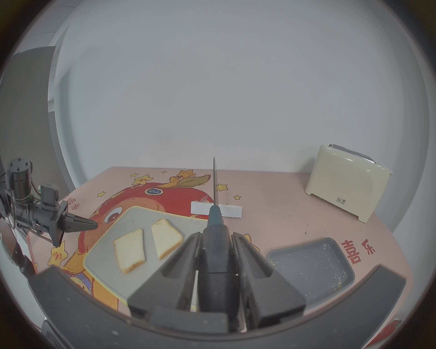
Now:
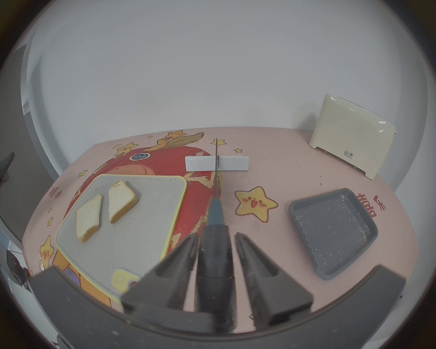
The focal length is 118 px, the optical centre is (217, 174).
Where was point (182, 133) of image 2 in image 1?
[191, 173]
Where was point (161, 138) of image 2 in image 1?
[173, 175]
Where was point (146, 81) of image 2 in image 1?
[165, 123]
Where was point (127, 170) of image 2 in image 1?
[142, 203]
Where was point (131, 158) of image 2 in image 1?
[146, 191]
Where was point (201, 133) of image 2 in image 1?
[208, 175]
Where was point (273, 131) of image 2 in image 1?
[273, 176]
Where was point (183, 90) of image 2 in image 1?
[195, 136]
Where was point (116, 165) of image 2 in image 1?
[132, 195]
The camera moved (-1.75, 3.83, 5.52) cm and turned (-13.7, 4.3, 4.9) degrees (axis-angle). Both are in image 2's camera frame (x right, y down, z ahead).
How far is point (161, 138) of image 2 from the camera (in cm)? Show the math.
Match in image 1: (173, 175)
Lens distortion: too large to triangulate
Depth ~ 36.0 cm
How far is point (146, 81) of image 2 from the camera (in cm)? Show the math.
Match in image 1: (165, 123)
Lens distortion: too large to triangulate
Depth ~ 29.3 cm
